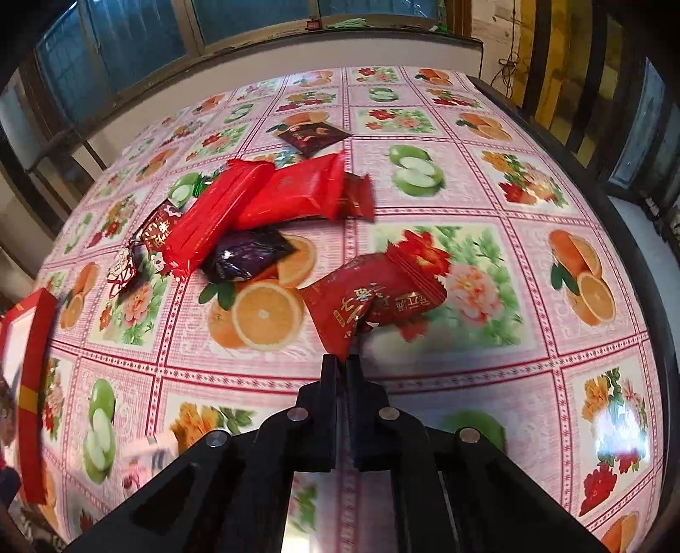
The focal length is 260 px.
The distance between the camera and pixel (194, 432) comes out to 116 millimetres.
The distance between the camera and pixel (232, 378) comes out to 132 millimetres.
The distance between the camera and pixel (425, 366) comes out to 126 millimetres.
The distance between the camera and pixel (468, 145) comes out to 228 millimetres.
The distance between the camera and pixel (180, 358) comes out to 141 millimetres.
